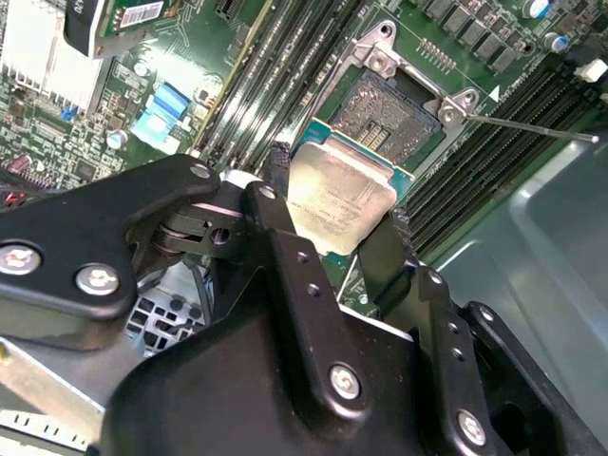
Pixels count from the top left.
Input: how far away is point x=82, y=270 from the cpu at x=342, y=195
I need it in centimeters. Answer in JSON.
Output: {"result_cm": 9.9}
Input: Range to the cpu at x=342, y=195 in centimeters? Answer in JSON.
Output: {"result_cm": 14.4}
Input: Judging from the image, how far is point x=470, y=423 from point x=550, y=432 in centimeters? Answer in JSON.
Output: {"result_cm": 2.7}
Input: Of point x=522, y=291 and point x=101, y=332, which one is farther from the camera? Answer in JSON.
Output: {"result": "point x=522, y=291"}
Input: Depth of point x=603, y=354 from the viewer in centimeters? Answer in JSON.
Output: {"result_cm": 14.3}
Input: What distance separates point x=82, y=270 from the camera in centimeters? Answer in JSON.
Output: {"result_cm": 6.2}
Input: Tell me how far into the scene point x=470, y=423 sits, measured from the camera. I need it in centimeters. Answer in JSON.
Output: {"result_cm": 6.8}
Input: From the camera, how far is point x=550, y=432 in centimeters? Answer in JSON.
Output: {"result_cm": 8.1}
